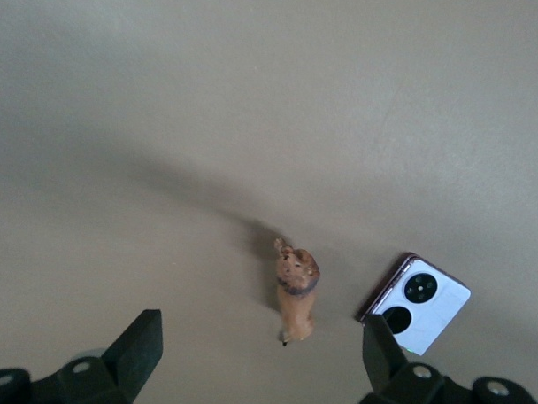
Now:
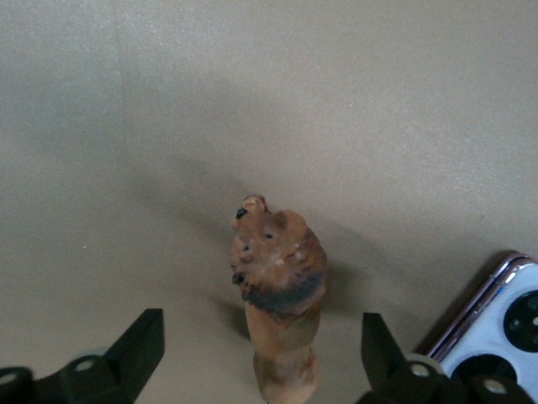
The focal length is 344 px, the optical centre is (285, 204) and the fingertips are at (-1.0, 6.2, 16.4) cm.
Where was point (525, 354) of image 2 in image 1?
[415, 304]
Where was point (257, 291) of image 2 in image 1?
[295, 289]
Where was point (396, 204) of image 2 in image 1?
[350, 234]
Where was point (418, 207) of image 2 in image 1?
[360, 235]
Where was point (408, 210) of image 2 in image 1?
[356, 236]
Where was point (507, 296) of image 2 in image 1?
[406, 277]
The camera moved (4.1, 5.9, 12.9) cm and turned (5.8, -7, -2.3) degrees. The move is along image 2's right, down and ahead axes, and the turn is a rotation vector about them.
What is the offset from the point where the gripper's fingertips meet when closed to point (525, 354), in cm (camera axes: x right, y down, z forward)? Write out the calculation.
Same point in image 1: (415, 304)
Lens distortion: small
Corrected for the turn = (415, 304) rotated by (-5.8, 7, 2.3) degrees = (466, 357)
Parallax in x = 466 - 525 = -59 px
Pixels from centre = 466 - 285 = 181 px
Depth = (focal length * move right - pixels from centre * move ahead) / parallax = (344 * 4.1 - 181 * 12.9) / (-59) = (1410.4 - 2334.9) / (-59) = -924.5 / (-59) = 15.7 cm
Right of the camera: about 11.1 cm
Down from the camera: about 6.9 cm
From the fingertips = (right, down, depth) - fingertips = (11.1, 6.9, 15.7) - (-1.0, 6.2, 16.4) = (12.1, 0.7, -0.7) cm
Between the fingers? no
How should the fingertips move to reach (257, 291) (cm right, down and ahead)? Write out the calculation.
Same point in image 1: (295, 289)
Lens distortion: small
Corrected for the turn = (295, 289) rotated by (-5.8, 7, 2.3) degrees = (334, 329)
Parallax in x = 334 - 257 = 77 px
Pixels from centre = 334 - 285 = 49 px
Depth = (focal length * move right - pixels from centre * move ahead) / parallax = (344 * 4.1 - 49 * 12.9) / 77 = (1410.4 - 632.1) / 77 = 778.3 / 77 = 10.1 cm
Right of the camera = (x - centre x) * depth / focal length = (257 - 285) * 10.1 / 344 = -0.8 cm
Down from the camera = (y - centre y) * depth / focal length = (291 - 204) * 10.1 / 344 = 2.6 cm
From the fingertips = (right, down, depth) - fingertips = (-0.8, 2.6, 10.1) - (-1.0, 6.2, 16.4) = (0.2, -3.6, -6.3) cm
Between the fingers? no
